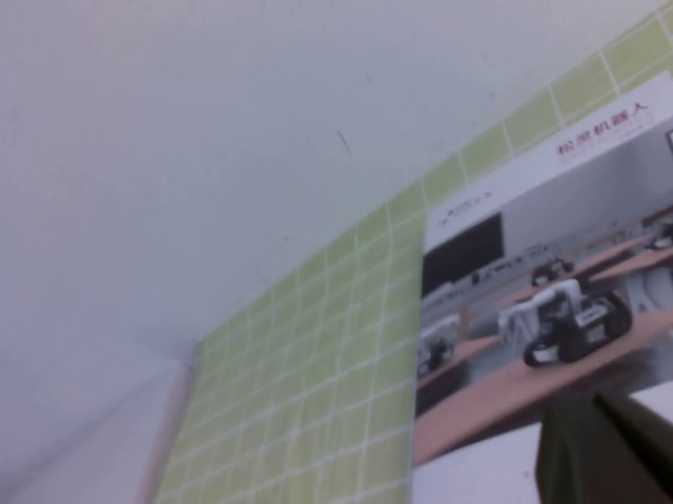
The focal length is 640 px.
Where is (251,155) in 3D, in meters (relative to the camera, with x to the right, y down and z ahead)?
(-0.084, -0.111, 0.643)

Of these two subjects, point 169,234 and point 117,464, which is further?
point 117,464

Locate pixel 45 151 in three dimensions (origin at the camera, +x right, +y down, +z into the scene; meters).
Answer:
(-0.287, -0.113, 0.638)

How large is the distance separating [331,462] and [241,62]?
0.354 metres

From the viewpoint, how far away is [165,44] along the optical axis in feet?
1.834

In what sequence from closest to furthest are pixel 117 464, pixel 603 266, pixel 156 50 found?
pixel 603 266 < pixel 156 50 < pixel 117 464

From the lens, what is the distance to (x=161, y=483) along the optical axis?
0.725 metres

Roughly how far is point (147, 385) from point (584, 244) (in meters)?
0.713

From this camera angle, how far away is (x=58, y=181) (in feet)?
2.179

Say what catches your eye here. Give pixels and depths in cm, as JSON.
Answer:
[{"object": "book", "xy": [526, 316], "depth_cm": 40.0}]

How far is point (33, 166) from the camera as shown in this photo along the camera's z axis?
2.134ft

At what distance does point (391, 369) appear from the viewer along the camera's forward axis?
0.521m

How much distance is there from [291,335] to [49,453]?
603 mm

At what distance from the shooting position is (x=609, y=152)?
444mm

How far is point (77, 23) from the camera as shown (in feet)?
1.787

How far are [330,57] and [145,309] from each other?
0.424 metres

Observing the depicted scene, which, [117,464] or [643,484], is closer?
[643,484]

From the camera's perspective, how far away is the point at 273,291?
78.6cm
